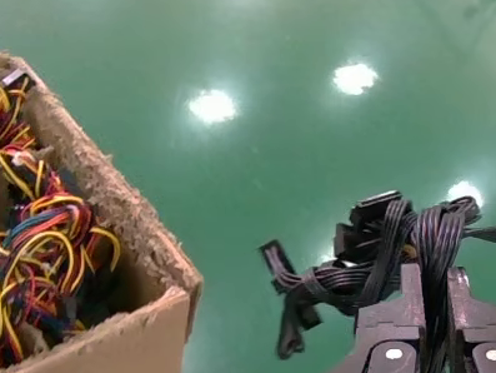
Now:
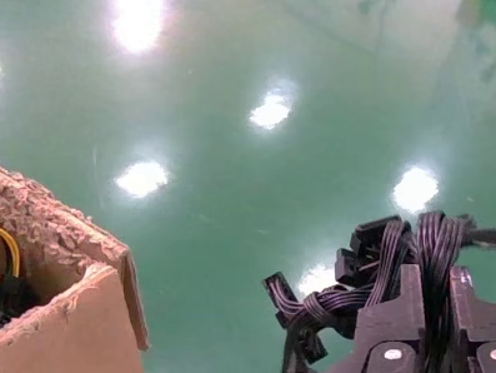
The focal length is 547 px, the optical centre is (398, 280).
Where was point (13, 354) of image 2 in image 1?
[100, 350]
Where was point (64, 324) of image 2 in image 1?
[140, 333]
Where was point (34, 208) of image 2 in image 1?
[141, 224]
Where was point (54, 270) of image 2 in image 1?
[140, 273]
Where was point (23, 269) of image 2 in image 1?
[118, 266]
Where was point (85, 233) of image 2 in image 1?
[174, 257]
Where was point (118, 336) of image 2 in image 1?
[175, 341]
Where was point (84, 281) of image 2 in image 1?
[163, 300]
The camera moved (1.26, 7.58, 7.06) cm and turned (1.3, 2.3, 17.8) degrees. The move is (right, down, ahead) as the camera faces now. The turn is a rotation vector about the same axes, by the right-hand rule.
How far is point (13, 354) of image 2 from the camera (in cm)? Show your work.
In image 1: (100, 350)
Lens distortion: too large to triangulate
Depth by eye ≈ 28.0 cm
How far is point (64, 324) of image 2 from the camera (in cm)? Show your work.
In image 1: (140, 333)
Lens distortion: small
Without the rotation = (140, 333) rotated by (-1.3, -2.3, -17.8) degrees = (143, 428)
Shift in y = 428 − 324 = 104 px
Pixels from centre = 428 − 280 = 148 px
Depth = (focal length × move down − pixels from centre × move ahead) ÷ shift = (547 × 7.58 − 148 × 7.06) ÷ 104 = (4146.26 − 1044.88) ÷ 104 = 3101.38 ÷ 104 = 29.8 cm
